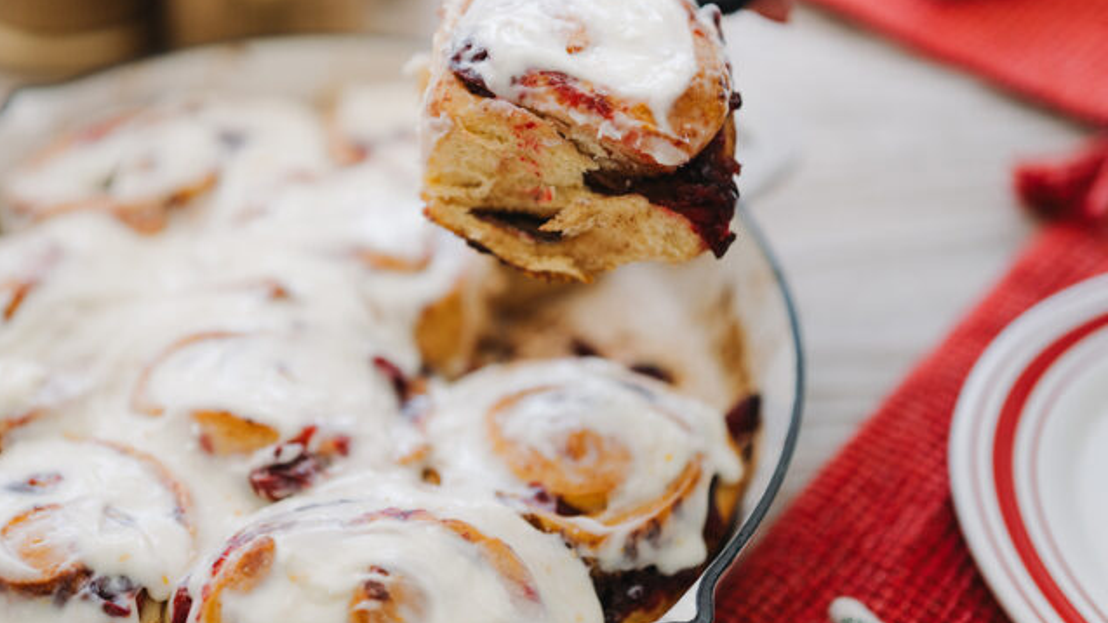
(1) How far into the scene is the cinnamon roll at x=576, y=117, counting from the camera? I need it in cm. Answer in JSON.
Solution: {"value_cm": 44.3}
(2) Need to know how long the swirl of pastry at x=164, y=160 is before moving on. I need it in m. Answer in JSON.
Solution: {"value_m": 0.099}
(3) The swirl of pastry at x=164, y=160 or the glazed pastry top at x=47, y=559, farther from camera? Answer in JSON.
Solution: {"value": "swirl of pastry"}
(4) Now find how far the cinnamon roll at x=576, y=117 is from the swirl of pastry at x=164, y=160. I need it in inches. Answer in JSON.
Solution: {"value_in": 6.7}
